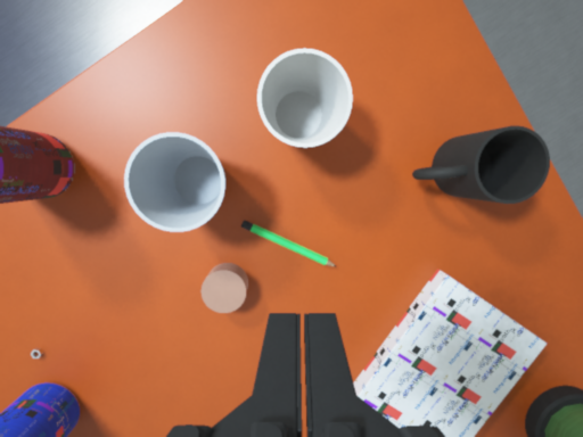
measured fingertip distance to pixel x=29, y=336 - 42.0 cm.
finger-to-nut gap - 42.2 cm.
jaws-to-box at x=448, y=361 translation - 16.5 cm right, then 24.5 cm down, then 19.6 cm forward.
